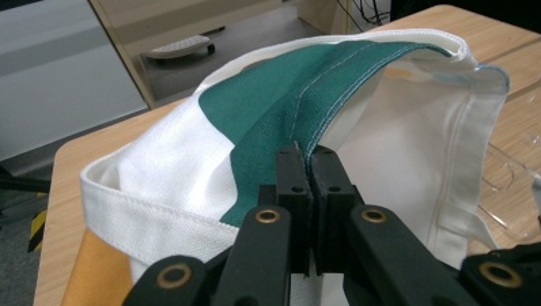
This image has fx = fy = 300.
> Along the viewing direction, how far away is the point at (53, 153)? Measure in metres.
1.401 m.
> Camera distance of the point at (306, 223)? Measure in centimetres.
7.9 cm.
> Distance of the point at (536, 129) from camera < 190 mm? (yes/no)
No.
